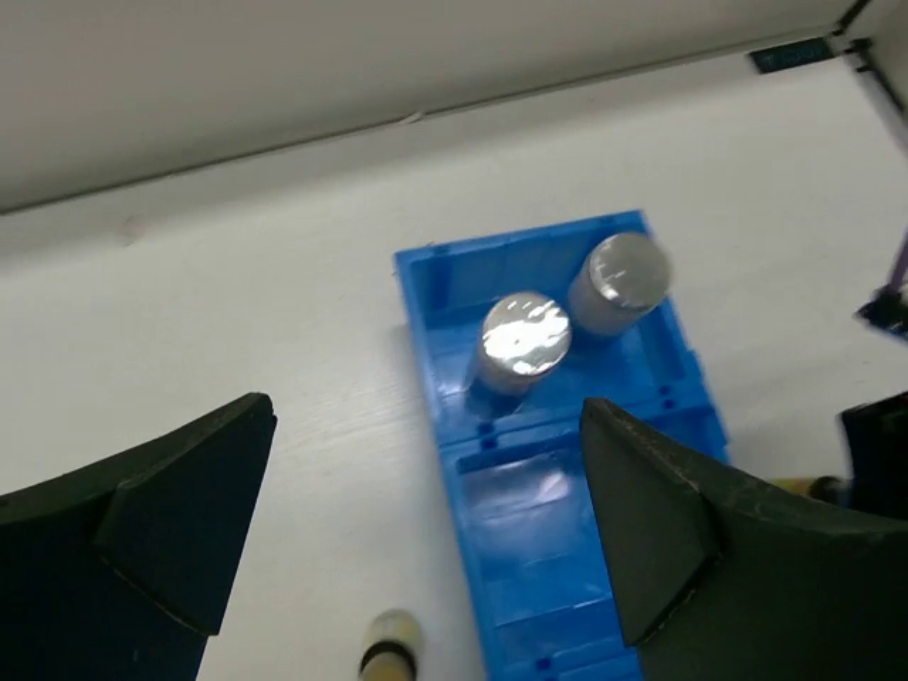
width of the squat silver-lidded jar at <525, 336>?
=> The width of the squat silver-lidded jar at <525, 336> is 5.3 cm.
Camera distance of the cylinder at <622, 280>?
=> From the lens, the cylinder at <622, 280> is about 38.0 cm away.
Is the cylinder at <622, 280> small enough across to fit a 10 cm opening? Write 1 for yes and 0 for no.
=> 1
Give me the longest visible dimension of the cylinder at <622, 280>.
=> Based on the photo, the length of the cylinder at <622, 280> is estimated at 8.4 cm.
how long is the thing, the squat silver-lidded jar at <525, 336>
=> From one end to the other, the squat silver-lidded jar at <525, 336> is roughly 7.6 cm.
